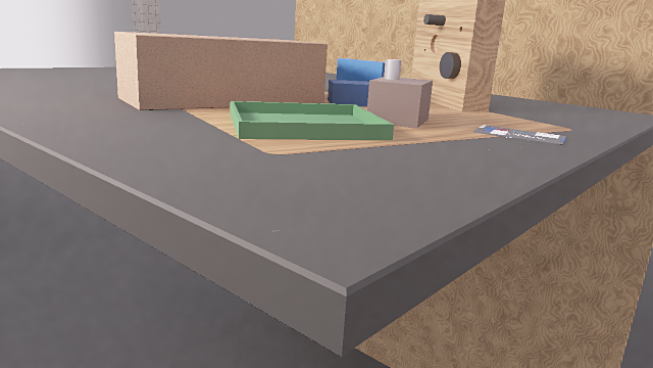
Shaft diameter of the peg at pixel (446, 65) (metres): 0.034
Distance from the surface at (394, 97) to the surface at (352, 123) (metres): 0.098
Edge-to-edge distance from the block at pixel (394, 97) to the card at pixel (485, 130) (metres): 0.054
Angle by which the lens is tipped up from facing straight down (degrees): 73
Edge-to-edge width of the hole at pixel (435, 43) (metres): 0.025
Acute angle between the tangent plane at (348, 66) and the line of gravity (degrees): 0
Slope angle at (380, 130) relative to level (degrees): 89
